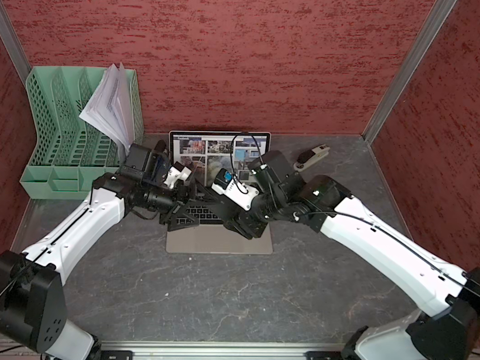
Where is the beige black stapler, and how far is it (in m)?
(305, 157), 1.110 m
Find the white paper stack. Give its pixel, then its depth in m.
(111, 107), 0.893 m
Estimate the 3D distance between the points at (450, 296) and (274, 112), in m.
0.864
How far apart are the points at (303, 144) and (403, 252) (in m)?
0.771
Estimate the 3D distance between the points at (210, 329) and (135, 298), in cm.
20.5
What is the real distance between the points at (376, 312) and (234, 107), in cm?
74.9
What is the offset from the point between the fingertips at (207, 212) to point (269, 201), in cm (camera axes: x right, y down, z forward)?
11.1, -4.3, -14.8
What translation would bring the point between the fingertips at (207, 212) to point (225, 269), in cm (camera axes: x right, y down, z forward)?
5.5, 17.7, 14.5
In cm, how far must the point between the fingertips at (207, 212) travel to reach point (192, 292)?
24.9
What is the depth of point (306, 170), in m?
1.133
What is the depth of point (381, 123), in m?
1.190
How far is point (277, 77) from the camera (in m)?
1.071
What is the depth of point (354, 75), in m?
1.067
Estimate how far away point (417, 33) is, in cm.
95.6
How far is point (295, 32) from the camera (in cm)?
95.0
